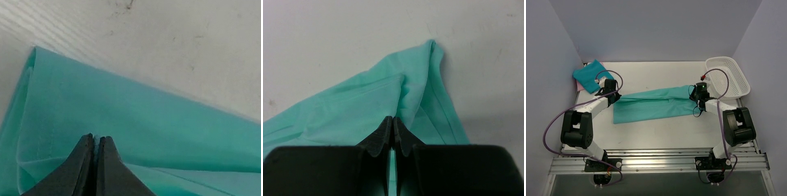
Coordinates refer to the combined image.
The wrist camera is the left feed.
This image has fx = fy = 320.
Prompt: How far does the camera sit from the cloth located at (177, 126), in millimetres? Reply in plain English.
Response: About 241mm.

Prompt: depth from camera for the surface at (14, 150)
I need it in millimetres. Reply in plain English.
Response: 201mm, roughly.

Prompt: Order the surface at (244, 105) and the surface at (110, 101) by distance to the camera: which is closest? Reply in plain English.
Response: The surface at (110, 101) is the nearer one.

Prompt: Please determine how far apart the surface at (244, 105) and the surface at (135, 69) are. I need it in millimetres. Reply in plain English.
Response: Around 100mm, point to point.

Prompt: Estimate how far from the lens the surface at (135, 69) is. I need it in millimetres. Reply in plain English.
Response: 226mm or so.

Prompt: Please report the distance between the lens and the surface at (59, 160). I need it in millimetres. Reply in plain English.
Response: That's 207mm.

